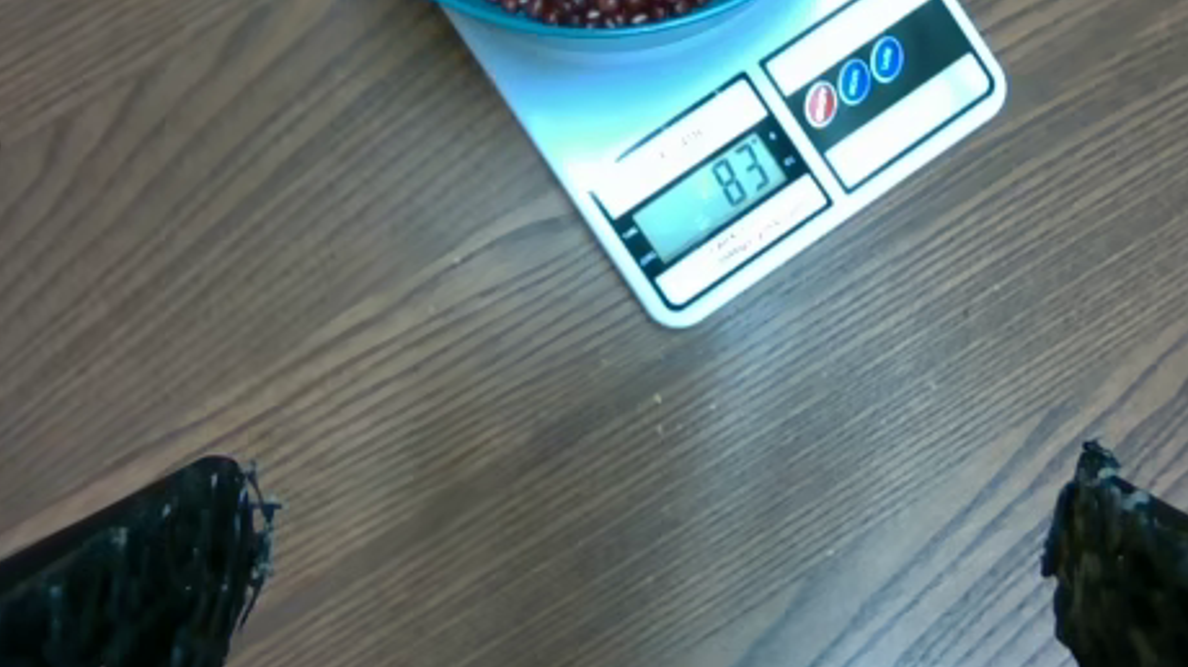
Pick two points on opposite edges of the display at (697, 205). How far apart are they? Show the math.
Physical size ≈ 5.2 cm
Edge pixels: (648, 238), (773, 155)
Size in the image = sqrt((773 - 648)^2 + (238 - 155)^2) = 150 px
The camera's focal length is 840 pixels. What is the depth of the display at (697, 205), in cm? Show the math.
Distance from the camera = focal length * physical size / size in the image = 840 * 5.2 / 150 = 29.1 cm
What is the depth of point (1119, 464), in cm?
29.7
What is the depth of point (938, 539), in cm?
29.3
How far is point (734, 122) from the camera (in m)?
0.29
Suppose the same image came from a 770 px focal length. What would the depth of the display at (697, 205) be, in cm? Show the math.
Distance from the camera = focal length * physical size / size in the image = 770 * 5.2 / 150 = 26.7 cm
